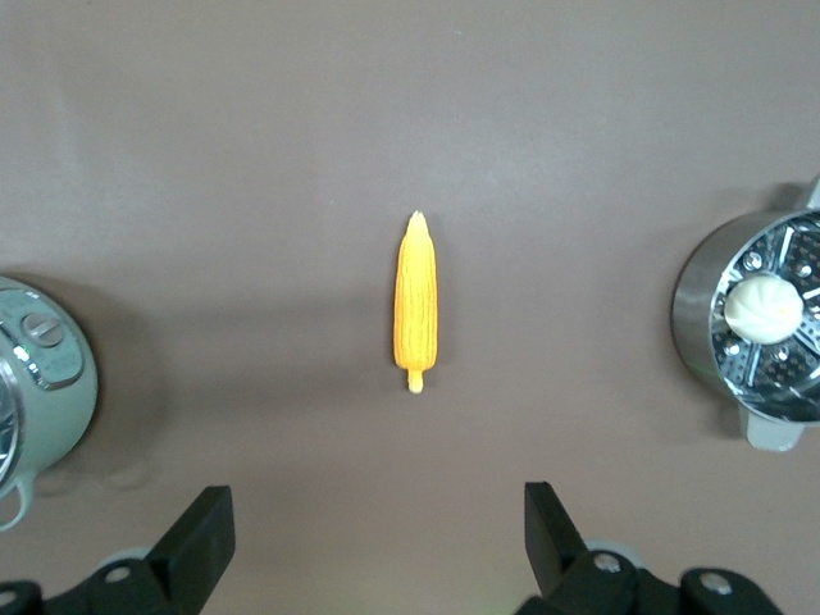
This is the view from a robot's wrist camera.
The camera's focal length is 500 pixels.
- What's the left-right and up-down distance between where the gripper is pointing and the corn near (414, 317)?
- 1.6cm right, 0.5cm up.
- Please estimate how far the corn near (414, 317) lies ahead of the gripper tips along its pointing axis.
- Approx. 39.8cm.
